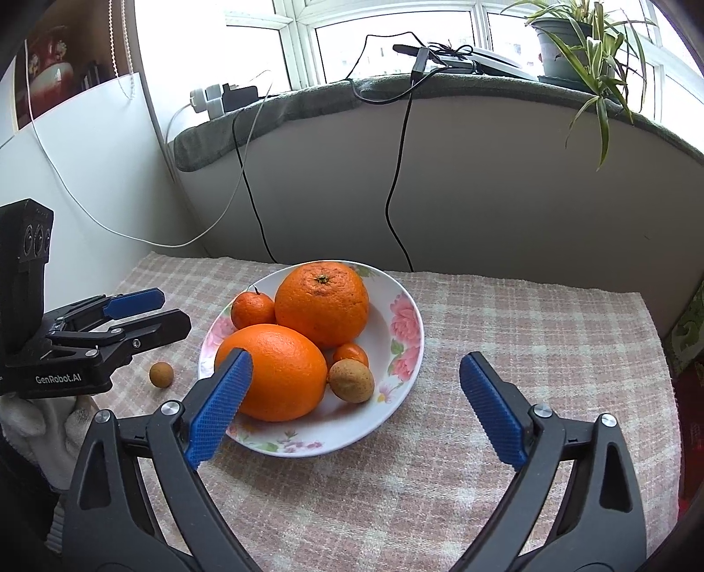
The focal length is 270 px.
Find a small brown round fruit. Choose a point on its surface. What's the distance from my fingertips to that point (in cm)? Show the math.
Where the fingertips would meet: pixel (356, 352), depth: about 12.9 cm
Small brown round fruit: pixel (350, 380), depth: about 15.3 cm
Forward = object depth - fingertip depth = 15.3 - 12.9 = 2.4 cm
Right of the fingertips: about -0.3 cm
Down from the fingertips: about 2.4 cm
Straight-line distance = sqrt(forward^2 + right^2 + down^2) = sqrt(2.4^2 + (-0.3)^2 + 2.4^2) = 3.4 cm
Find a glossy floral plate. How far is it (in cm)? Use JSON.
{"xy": [392, 340], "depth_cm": 19.3}
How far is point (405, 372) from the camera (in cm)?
16.3
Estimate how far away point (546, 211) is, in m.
0.292
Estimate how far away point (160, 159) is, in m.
0.443
